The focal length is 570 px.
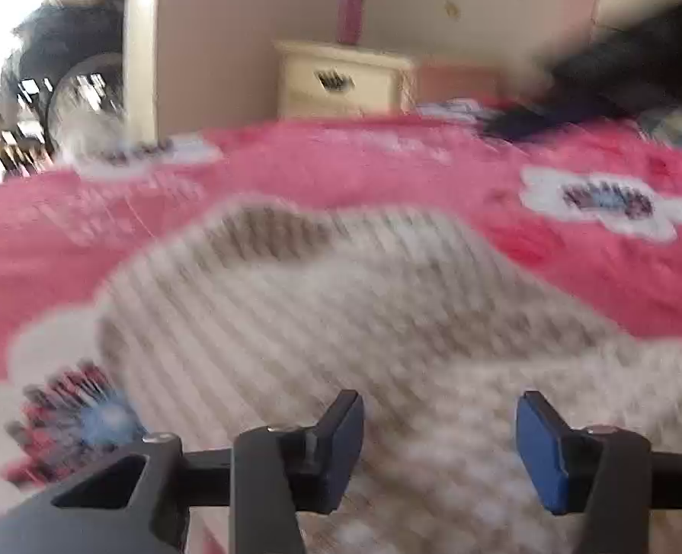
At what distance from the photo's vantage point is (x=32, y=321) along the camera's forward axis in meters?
0.37

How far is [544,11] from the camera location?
141.5 centimetres

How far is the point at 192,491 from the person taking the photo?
0.314 feet

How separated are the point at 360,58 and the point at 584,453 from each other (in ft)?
4.82

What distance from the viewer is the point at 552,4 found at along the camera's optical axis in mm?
1391

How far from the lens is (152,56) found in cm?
157.3

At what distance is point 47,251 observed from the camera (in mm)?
465

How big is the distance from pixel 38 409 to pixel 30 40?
6.402ft

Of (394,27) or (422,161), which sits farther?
(394,27)

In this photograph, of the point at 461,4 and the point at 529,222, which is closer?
the point at 529,222

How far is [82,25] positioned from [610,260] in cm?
196.8

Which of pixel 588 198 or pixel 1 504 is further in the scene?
pixel 588 198

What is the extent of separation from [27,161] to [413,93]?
142.6 centimetres

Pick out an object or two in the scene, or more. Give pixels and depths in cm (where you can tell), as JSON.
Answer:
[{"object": "beige houndstooth garment", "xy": [405, 299]}, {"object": "cream nightstand", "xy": [343, 76], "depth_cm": 148.3}, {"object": "red floral bedspread", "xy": [318, 175], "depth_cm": 66.1}]

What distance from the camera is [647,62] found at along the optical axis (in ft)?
0.63

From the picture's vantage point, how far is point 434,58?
139.5cm

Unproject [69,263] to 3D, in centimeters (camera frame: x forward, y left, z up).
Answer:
(44.9, 23.3, 1.1)

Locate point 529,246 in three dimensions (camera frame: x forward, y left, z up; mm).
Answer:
(505, -172, 28)
